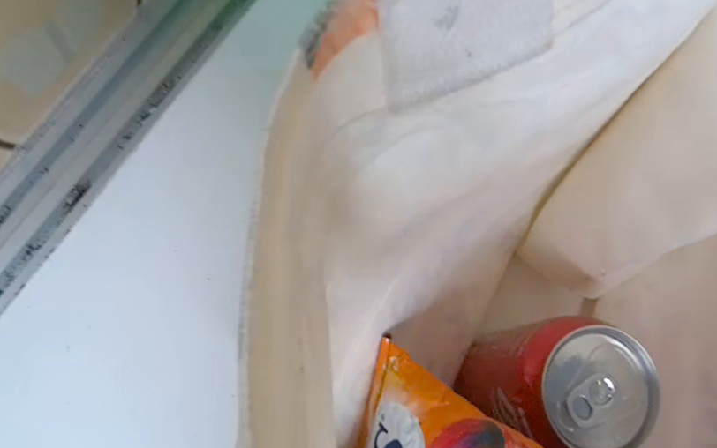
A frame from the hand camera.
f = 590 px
Please give distance of the spot at pixel (x=170, y=316) from the red soda can near (x=598, y=399). I need it in mm. Leave out the unit.
232
Which one's further back, the spot at pixel (x=139, y=114) or the red soda can near (x=598, y=399)?
spot at pixel (x=139, y=114)
What distance is the spot at pixel (x=49, y=393) from the camera at in mm? Leave out the unit.
321
What's the depth of the spot at pixel (x=170, y=316) in this frame in mm? Leave out the unit.
341
Next, the distance between the spot at pixel (x=139, y=114) and the spot at pixel (x=637, y=93). I need it in mm. Leave out the unit.
295
Tell me if the spot at pixel (x=580, y=438) is beyond 300 mm from the camera.
No.
